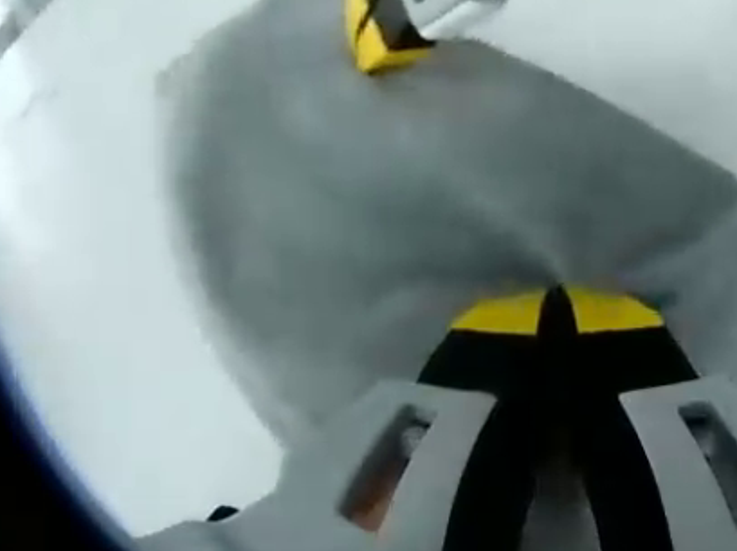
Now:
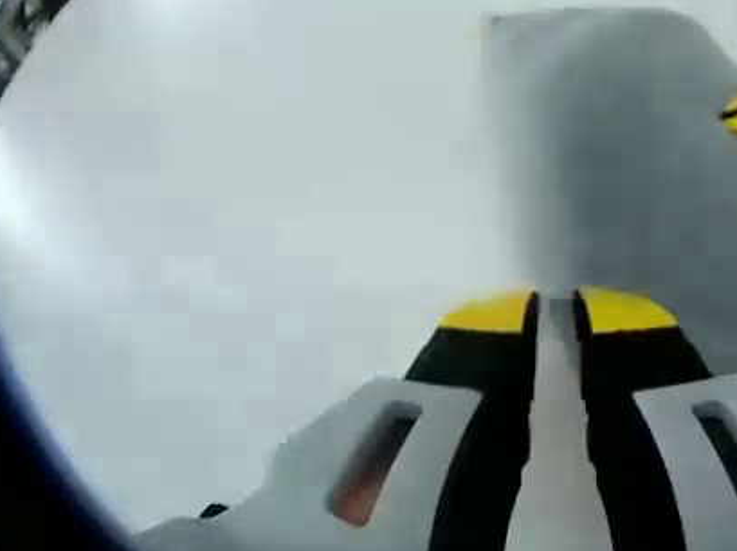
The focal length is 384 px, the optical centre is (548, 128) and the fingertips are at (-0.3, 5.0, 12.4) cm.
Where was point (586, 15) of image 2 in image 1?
[230, 20]
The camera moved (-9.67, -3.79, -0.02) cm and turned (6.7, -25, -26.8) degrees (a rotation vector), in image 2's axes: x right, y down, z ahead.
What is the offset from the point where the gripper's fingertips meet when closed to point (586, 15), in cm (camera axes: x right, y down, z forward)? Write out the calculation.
Match in image 1: (230, 20)
Lens distortion: too large to triangulate
Depth ≈ 27.4 cm
Right of the camera ≈ 2.8 cm
Down from the camera ≈ -8.4 cm
From the fingertips = (right, down, depth) - fingertips = (2.8, -8.4, 27.4) - (-0.3, 5.0, 12.4) = (3.1, -13.4, 15.0) cm
Between the fingers? no
